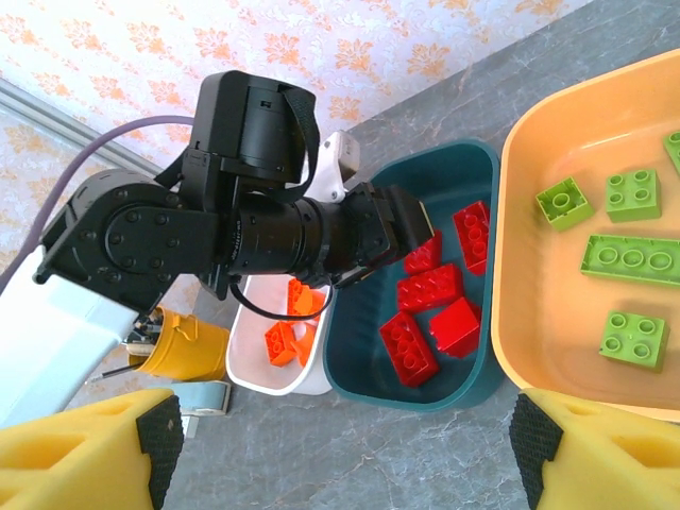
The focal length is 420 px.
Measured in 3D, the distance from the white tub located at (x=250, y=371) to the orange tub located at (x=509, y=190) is 13.9 inches.
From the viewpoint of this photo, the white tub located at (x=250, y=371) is 19.6 inches away.
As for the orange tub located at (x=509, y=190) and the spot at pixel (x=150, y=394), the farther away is the orange tub located at (x=509, y=190).
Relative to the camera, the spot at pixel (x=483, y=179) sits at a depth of 16.2 inches.
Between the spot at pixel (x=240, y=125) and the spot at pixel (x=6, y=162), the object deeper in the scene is the spot at pixel (x=6, y=162).
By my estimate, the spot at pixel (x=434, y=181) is 17.5 inches from the camera.
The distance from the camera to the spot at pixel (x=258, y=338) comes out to 21.0 inches.
